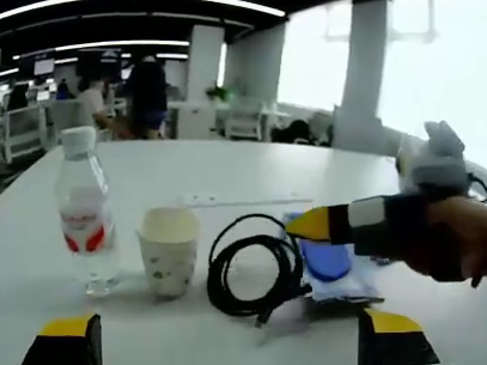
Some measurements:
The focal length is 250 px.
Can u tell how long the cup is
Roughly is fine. 10 centimeters
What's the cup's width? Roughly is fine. 5 centimeters
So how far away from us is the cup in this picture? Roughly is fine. 28 centimeters
